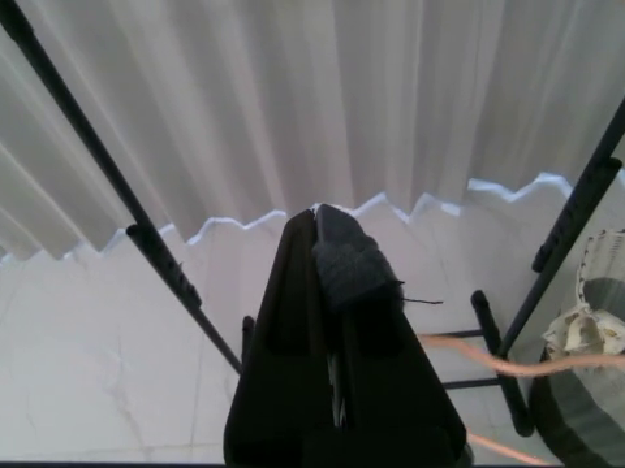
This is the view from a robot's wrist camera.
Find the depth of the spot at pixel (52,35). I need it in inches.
39.4in, roughly.

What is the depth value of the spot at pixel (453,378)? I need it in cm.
The camera is 118.9cm from the spot at pixel (453,378).

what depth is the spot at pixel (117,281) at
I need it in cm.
Somewhere near 153.1cm.

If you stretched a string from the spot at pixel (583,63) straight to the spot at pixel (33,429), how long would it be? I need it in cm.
Close to 192.2cm.

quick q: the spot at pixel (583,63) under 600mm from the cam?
No.

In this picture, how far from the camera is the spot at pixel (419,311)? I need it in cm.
Depth: 132.8cm.

